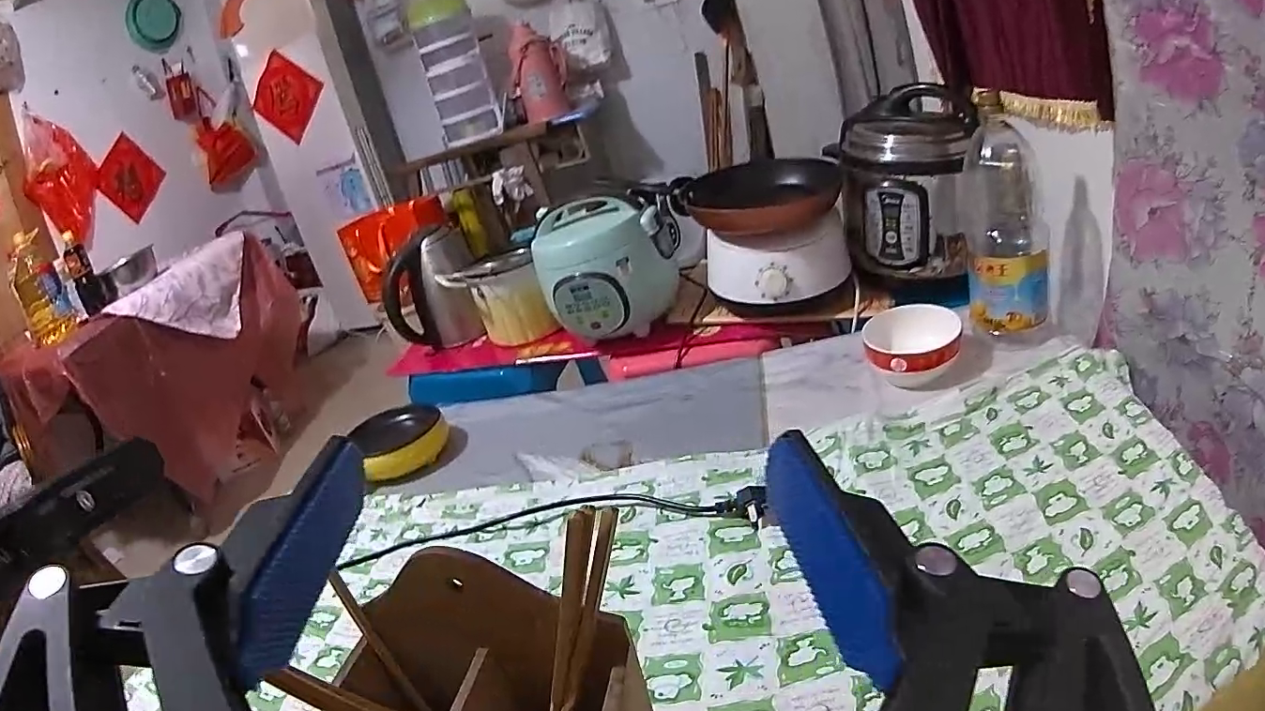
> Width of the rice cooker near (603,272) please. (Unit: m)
Approx. 0.188 m.
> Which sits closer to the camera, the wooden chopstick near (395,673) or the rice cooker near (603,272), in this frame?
The wooden chopstick.
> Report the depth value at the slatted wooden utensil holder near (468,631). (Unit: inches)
Approx. 9.3 in.
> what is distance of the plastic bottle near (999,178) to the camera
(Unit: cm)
Approx. 51.0 cm.
